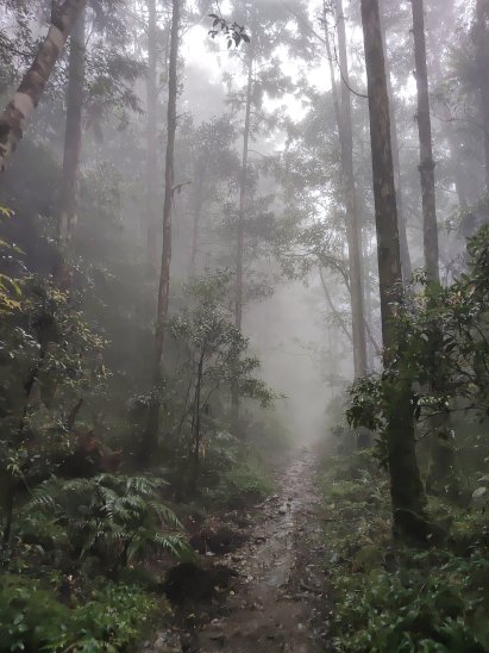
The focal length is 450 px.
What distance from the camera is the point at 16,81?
1286 centimetres

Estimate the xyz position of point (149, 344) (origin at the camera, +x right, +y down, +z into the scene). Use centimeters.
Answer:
(-355, 68, 1669)

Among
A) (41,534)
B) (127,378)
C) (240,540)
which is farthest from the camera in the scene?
(127,378)

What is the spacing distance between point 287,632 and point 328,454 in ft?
44.2

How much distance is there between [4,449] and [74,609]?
1.93 meters

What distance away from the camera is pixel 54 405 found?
10241 mm

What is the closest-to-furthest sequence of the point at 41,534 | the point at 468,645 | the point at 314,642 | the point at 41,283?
the point at 468,645, the point at 314,642, the point at 41,534, the point at 41,283

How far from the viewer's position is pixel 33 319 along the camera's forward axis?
673 centimetres

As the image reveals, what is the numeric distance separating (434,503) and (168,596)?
14.0 feet

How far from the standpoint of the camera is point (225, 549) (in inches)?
284

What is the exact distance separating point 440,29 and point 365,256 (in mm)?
14141

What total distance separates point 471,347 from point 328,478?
346 inches

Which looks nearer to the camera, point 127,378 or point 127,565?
point 127,565

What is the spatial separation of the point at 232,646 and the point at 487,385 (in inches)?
152

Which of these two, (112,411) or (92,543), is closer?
(92,543)

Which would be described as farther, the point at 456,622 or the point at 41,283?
the point at 41,283

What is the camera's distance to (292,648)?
4.64 m

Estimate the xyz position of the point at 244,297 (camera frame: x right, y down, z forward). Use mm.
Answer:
(2, -1608, 24444)

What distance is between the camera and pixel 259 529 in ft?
27.1

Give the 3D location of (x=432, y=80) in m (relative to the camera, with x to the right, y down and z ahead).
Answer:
(11.58, -15.14, 27.09)

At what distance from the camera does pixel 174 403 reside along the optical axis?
13.2 m

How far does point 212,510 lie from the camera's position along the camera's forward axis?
899cm

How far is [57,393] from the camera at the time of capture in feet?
35.1
